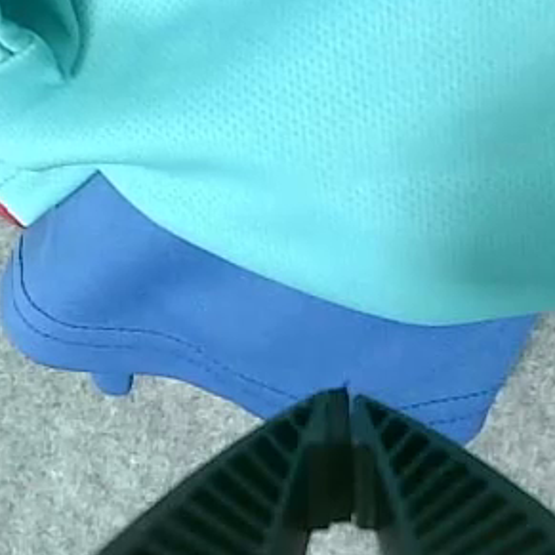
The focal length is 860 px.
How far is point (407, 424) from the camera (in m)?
0.124
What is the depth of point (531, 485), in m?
0.240
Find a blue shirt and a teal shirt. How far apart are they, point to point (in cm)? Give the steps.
Blue shirt: at (174, 308), depth ≈ 19.7 cm
Teal shirt: at (422, 56), depth ≈ 14.0 cm
Gap in the image plane ≈ 7.1 cm
Depth gap = 19.7 - 14.0 = 5.7 cm
Distance = √(gap in the image plane² + depth gap²) = √(7.1² + 5.7²) = 9.1 cm
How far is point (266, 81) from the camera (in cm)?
14.7
